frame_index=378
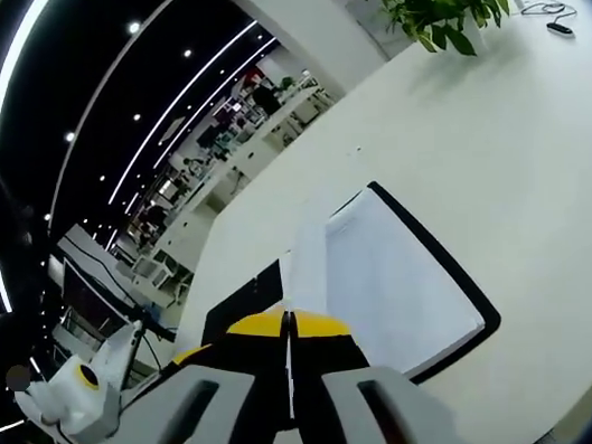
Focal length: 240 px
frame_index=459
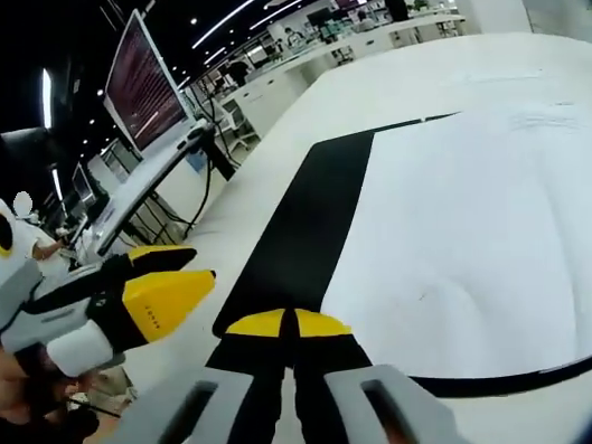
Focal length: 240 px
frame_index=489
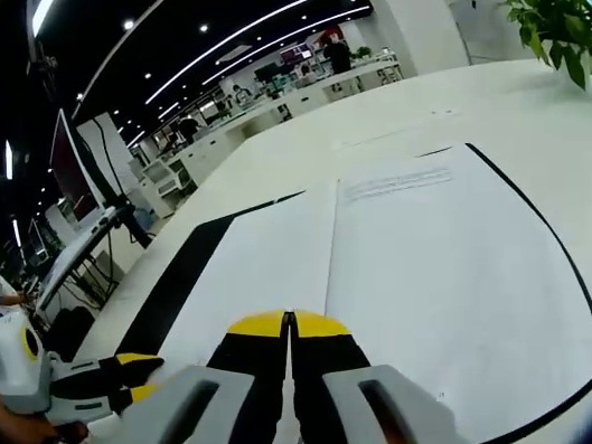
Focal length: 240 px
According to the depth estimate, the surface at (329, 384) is 5.4 cm from the camera.
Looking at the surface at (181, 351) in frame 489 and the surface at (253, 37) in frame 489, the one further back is the surface at (253, 37) in frame 489.
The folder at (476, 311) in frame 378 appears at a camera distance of 14.8 cm.
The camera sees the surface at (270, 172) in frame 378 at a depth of 99.3 cm.
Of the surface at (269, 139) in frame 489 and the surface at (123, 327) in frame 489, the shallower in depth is the surface at (123, 327) in frame 489.
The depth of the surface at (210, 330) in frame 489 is 19.7 cm.
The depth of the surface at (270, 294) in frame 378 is 40.7 cm.
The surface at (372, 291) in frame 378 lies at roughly 25.3 cm from the camera.
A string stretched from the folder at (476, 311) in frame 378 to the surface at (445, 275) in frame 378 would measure 5.3 cm.
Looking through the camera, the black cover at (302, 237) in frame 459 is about 23.8 cm away.
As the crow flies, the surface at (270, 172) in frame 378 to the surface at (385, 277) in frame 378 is 81.9 cm.
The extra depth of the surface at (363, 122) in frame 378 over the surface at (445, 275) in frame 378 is 42.7 cm.
